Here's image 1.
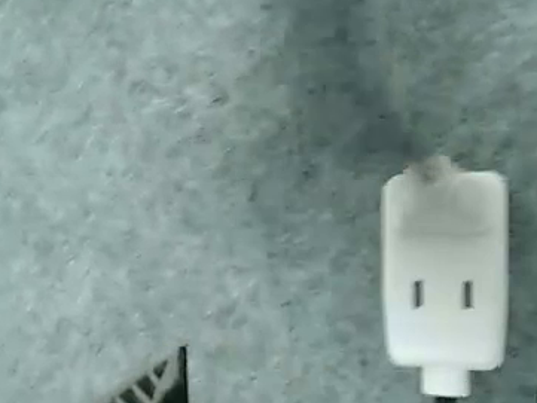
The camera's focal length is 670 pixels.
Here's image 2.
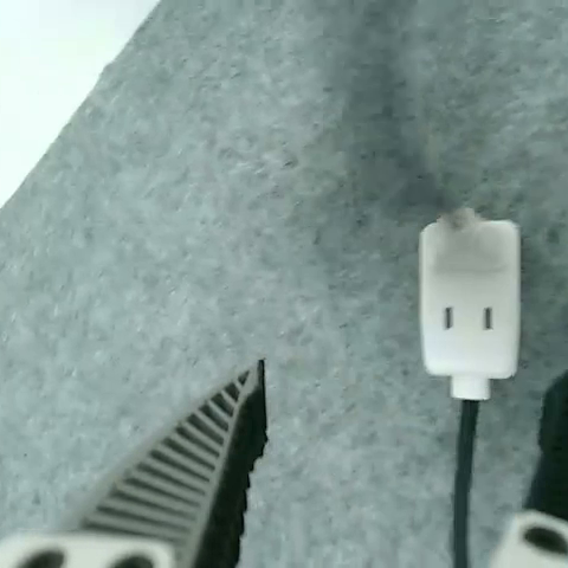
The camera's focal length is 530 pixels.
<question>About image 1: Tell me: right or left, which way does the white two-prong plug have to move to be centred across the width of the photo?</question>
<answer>Left.</answer>
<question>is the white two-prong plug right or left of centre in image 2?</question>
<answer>Right.</answer>
